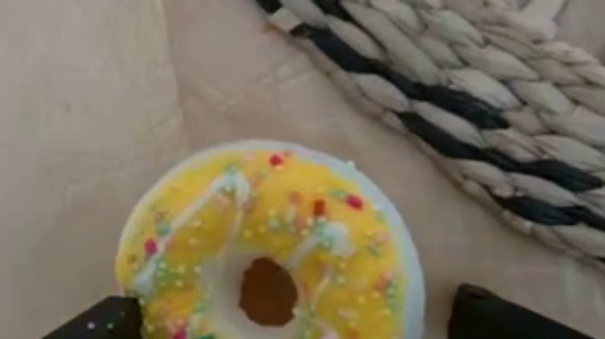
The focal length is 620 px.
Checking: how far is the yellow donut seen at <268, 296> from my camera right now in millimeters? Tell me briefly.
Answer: Approximately 96 millimeters.
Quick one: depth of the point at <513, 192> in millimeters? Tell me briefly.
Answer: 105 millimeters.
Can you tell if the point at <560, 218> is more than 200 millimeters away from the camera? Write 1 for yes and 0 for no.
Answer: 0
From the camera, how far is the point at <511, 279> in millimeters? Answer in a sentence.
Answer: It's roughly 107 millimeters from the lens.
